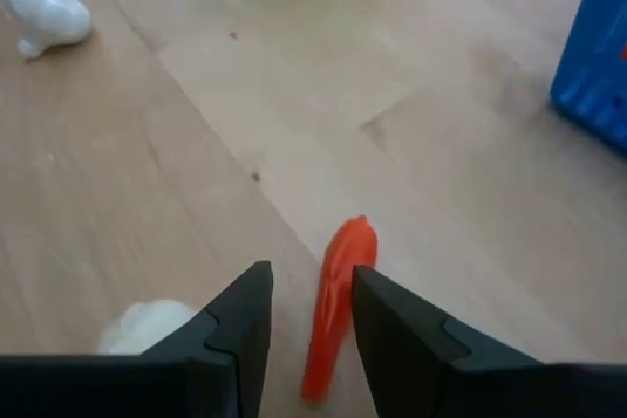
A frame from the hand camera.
Operator: To avoid a collision with the blue basket at column 601, row 88, should the gripper sidestep left or right?
Robot: left
Operator: Horizontal position check: is the red pepper at column 352, row 249 right or left of the blue basket at column 601, row 88 in the image?
Robot: left
Operator: In image coordinates, must the red pepper at column 352, row 249 move up or down to reach the blue basket at column 601, row 88?
Robot: up
